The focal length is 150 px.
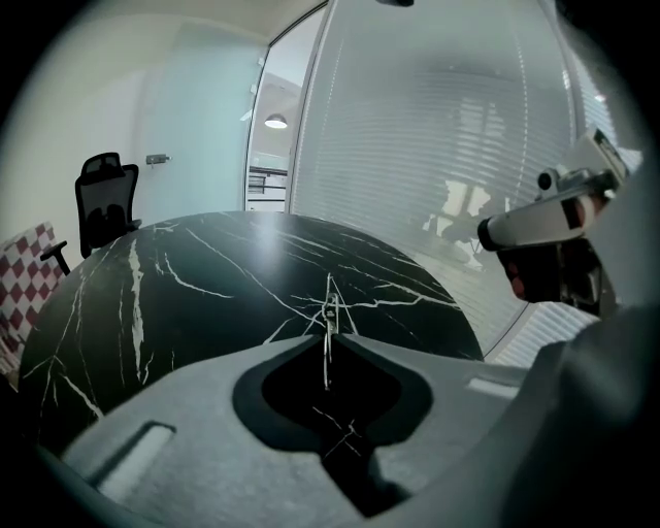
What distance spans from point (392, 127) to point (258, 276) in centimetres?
61.3

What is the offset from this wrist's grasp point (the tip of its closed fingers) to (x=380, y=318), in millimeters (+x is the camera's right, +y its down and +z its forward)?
(55, 19, 77)

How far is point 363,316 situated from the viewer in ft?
0.61

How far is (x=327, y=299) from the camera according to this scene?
204 mm

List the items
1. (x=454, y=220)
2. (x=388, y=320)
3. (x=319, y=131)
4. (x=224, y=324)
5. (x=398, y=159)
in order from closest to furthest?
(x=224, y=324), (x=388, y=320), (x=454, y=220), (x=398, y=159), (x=319, y=131)

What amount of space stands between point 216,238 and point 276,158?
3054mm

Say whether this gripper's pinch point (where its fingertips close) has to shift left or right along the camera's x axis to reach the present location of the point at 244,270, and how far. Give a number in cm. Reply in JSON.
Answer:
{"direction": "left", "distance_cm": 14.4}

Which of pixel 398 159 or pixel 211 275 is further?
pixel 398 159

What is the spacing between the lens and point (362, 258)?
34.3cm

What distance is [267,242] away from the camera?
33.6cm

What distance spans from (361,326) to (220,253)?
0.28 meters

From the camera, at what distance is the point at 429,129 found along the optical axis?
34.6 cm

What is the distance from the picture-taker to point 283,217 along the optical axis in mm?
558

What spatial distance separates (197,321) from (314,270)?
18.3 centimetres

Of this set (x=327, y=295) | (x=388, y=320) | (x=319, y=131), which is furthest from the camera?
(x=319, y=131)

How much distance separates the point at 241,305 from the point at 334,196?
0.60 metres

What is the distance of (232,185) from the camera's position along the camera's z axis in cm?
132.7

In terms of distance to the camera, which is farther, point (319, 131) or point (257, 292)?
point (319, 131)

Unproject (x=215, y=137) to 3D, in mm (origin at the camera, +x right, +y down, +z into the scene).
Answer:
(-1040, -1114, 988)

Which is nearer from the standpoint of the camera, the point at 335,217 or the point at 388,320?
the point at 388,320

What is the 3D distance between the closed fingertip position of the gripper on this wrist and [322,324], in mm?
57

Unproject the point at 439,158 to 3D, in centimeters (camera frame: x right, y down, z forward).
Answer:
(32.4, -30.5, 35.6)

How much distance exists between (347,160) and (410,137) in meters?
0.26

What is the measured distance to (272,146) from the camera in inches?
102.40

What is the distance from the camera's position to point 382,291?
24.0 centimetres

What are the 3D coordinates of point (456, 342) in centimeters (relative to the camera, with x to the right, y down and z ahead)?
(16.4, 10.7, 15.7)

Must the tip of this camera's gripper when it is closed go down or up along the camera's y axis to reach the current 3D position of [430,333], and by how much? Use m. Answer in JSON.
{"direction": "down", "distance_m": 0.040}
